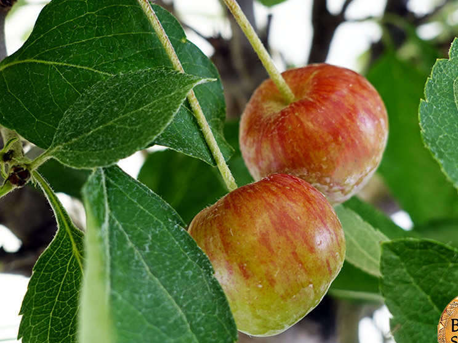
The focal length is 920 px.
what is distance of the apple seen at x=271, y=250 to the camera
124 mm.
How far from the camera would you say the fruit stem seen at x=165, y=45 is?
128 mm.
How far is the spot at x=72, y=80 away from the green leaf seen at x=93, y=58?
4 mm.
